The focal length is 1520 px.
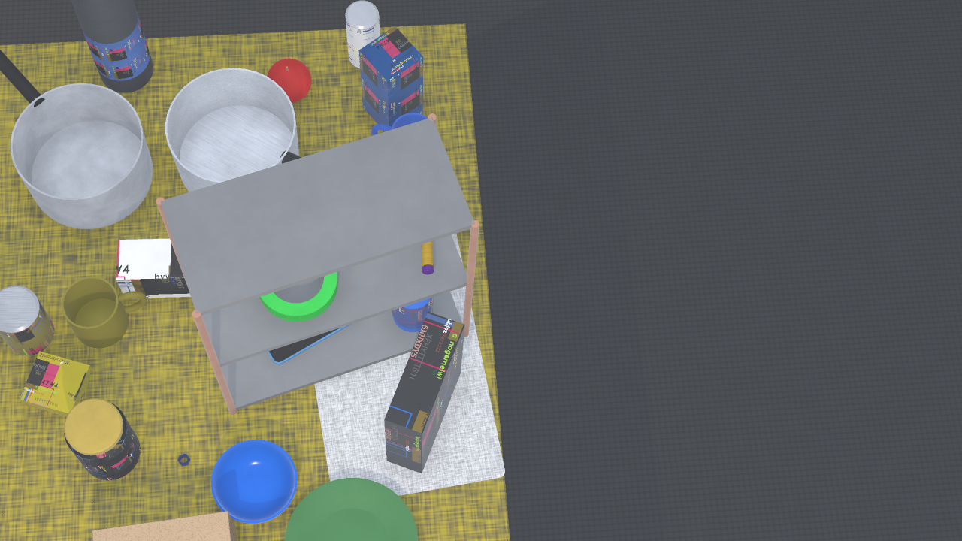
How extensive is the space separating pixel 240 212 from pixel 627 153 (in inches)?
61.97

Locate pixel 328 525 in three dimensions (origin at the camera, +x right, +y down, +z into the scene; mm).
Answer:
(-223, 373, 2225)

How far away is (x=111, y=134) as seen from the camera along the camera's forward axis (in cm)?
245.4

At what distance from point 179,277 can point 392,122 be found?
1.396 feet

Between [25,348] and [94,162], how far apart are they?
1.098ft

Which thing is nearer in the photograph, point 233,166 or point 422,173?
point 422,173

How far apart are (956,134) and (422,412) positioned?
185.6 centimetres

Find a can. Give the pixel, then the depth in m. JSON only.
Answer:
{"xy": [24, 321], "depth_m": 2.216}

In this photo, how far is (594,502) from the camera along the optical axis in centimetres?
308.5

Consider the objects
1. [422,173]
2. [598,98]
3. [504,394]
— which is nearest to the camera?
[422,173]

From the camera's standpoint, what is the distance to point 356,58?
2.492 m

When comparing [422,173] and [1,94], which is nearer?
[422,173]

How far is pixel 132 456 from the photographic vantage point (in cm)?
221.3

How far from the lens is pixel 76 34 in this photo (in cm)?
344.8

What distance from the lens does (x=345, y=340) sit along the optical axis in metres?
2.328

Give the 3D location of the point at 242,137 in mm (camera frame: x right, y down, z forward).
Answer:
(-386, -216, 2461)

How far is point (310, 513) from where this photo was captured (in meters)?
2.222

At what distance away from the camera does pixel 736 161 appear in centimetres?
339.3

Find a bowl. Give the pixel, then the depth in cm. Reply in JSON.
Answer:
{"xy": [254, 481], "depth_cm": 224.7}
